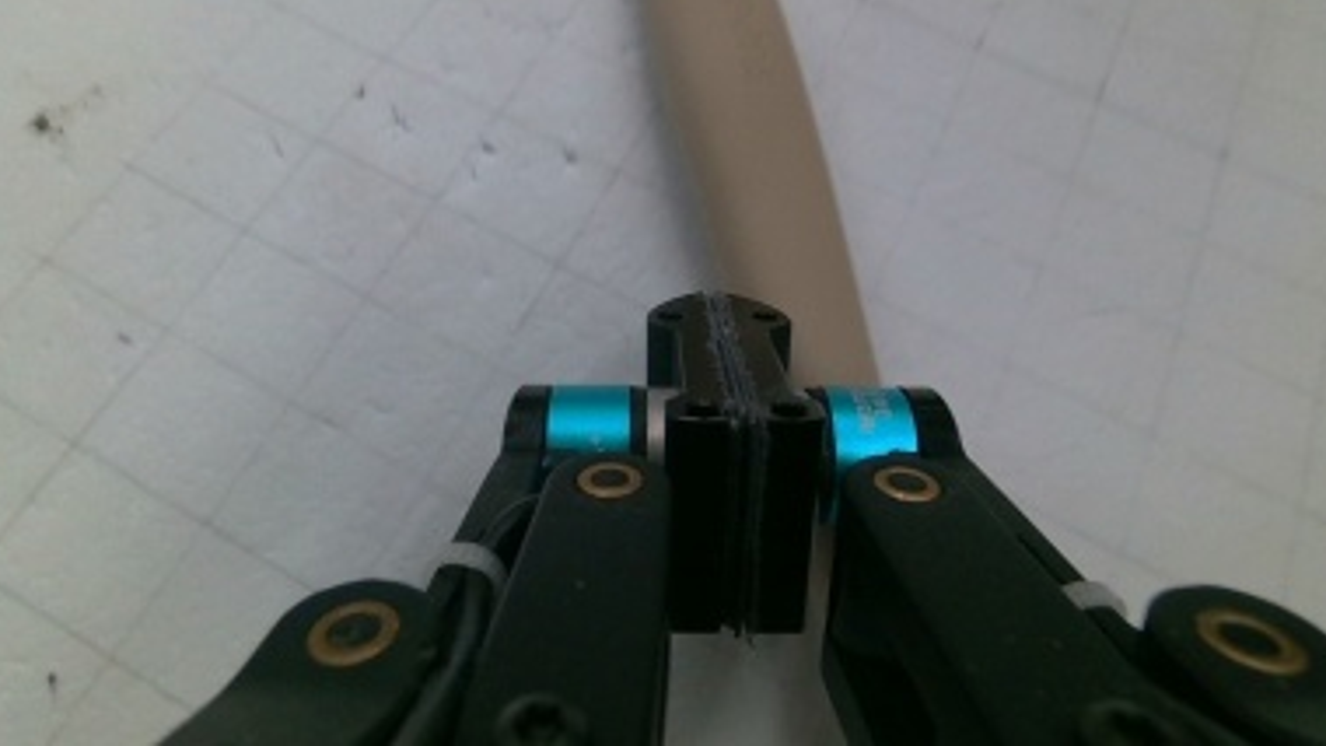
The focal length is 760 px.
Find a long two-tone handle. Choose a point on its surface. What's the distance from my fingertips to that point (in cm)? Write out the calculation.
Where the fingertips would meet: pixel (701, 375), depth ≈ 11.4 cm
Long two-tone handle: pixel (715, 22), depth ≈ 13.6 cm
Ahead = object depth − fingertip depth = 13.6 − 11.4 = 2.2 cm
Right of the fingertips ≈ 0.4 cm
Down from the fingertips ≈ -6.2 cm
Total distance = √(ahead² + right² + down²) = √(2.2² + 0.4² + (-6.2)²) = 6.6 cm
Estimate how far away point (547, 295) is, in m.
0.12
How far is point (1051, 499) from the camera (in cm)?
11.5
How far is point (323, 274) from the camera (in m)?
0.12
